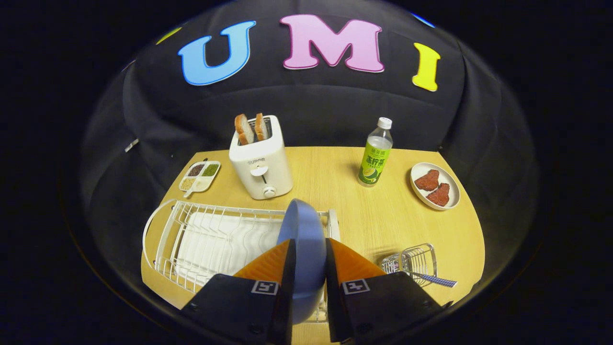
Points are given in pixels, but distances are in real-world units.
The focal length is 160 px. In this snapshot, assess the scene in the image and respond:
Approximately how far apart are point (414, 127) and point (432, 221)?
491 millimetres

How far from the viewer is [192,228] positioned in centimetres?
30.7

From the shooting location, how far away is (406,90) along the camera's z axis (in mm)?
425

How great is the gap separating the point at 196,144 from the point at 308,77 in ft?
1.931

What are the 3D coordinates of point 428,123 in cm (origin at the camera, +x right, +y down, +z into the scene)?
(56.3, -30.0, 54.0)

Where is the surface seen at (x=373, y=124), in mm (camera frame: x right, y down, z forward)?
(250, -247, 553)

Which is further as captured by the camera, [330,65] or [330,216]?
[330,65]

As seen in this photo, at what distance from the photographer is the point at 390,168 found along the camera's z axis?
1.527 feet

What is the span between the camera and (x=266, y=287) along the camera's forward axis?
61mm

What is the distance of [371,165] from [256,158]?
25.9 cm

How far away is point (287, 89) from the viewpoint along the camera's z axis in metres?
0.433

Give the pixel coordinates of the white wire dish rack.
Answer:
(201, 235)

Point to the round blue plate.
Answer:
(302, 230)

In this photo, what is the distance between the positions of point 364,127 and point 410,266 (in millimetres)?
557

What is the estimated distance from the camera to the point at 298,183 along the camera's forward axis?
446mm

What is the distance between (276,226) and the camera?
1.081ft

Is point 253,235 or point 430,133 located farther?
point 430,133

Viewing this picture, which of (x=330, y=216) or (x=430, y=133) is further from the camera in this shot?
(x=430, y=133)

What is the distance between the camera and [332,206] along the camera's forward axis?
1.254 feet
